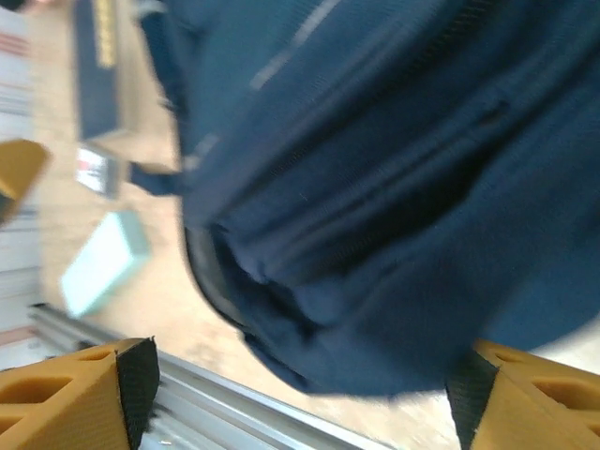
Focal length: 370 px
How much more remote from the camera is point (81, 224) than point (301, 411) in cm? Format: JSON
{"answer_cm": 23.1}

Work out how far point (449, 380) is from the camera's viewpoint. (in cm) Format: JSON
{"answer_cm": 9.0}

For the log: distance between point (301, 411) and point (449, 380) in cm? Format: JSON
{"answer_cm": 24.5}

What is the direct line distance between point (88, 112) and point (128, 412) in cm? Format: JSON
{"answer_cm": 49.5}

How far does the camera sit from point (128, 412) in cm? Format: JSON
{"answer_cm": 8.1}

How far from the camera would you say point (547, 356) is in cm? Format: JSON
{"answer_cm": 19.3}

